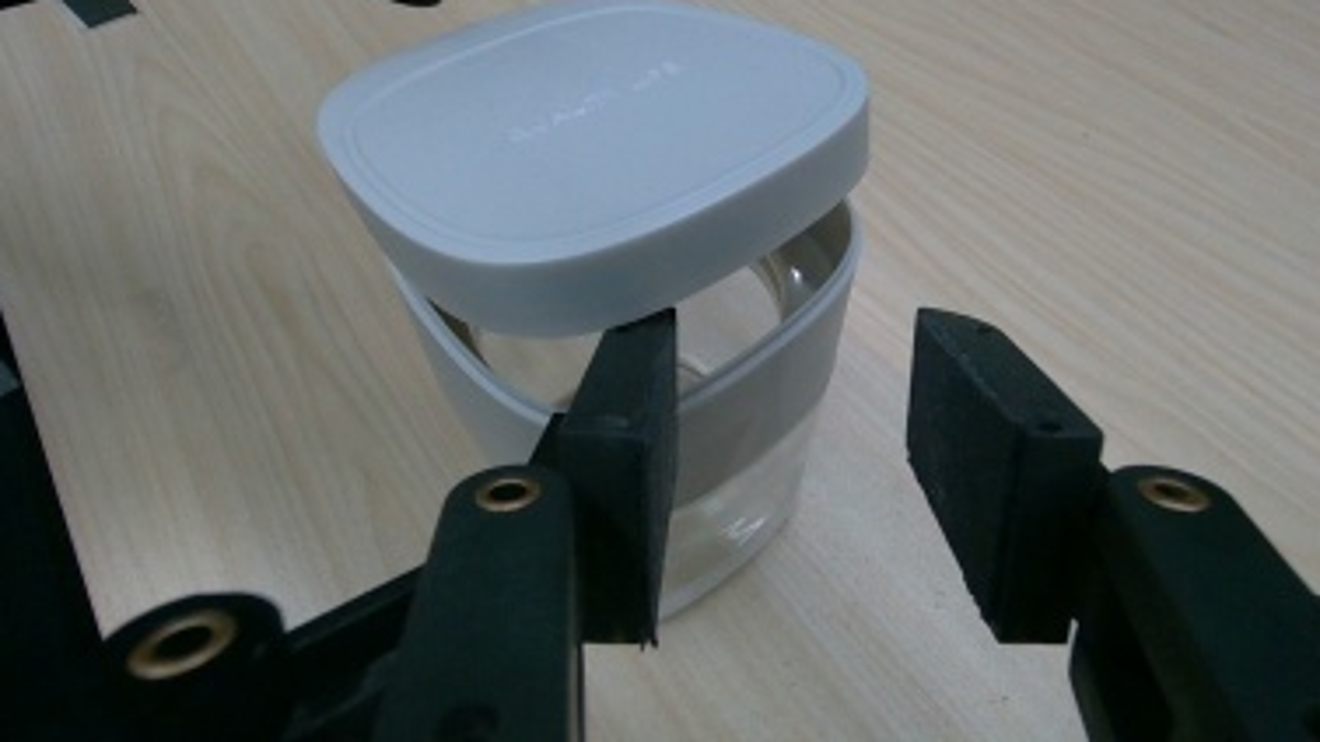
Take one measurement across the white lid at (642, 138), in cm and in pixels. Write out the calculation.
Real size ~ 7.9 cm
Opposite edges: (379, 237), (852, 60)
Size in pixels = sqrt((852 - 379)**2 + (237 - 60)**2) = 505 px
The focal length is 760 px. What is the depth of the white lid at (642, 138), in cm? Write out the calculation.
Depth = focal length * real size / size in pixels = 760 * 7.9 / 505 = 11.9 cm
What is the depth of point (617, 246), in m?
0.108
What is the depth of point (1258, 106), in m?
0.332
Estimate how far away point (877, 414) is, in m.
0.229
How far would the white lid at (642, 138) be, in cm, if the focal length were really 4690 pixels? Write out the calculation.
Depth = focal length * real size / size in pixels = 4690 * 7.9 / 505 = 73.4 cm
